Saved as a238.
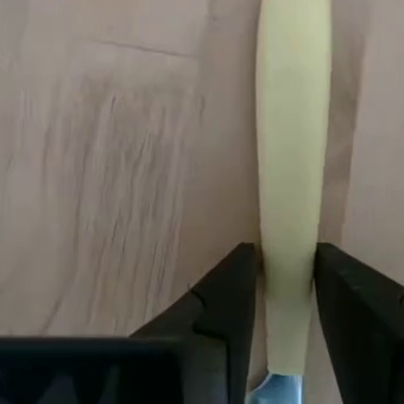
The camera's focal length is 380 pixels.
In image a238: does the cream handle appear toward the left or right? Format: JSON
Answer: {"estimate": "right"}
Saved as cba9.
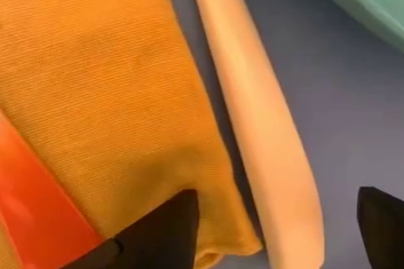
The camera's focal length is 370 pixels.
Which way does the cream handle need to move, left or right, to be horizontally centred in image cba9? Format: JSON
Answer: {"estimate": "left"}
